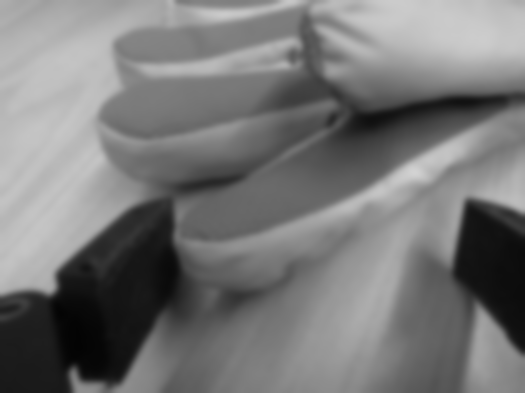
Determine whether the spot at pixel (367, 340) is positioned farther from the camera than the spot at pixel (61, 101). Nope.
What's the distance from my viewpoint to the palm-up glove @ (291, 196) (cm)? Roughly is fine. The camera is 9 centimeters from the palm-up glove @ (291, 196).
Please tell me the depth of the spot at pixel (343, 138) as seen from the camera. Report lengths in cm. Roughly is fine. 9 centimeters, roughly.
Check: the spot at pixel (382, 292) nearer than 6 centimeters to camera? Nope.
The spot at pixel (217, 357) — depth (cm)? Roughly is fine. 9 centimeters.
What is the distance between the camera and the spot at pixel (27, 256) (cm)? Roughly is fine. Roughly 11 centimeters.
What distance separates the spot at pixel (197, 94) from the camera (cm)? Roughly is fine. Maybe 10 centimeters.
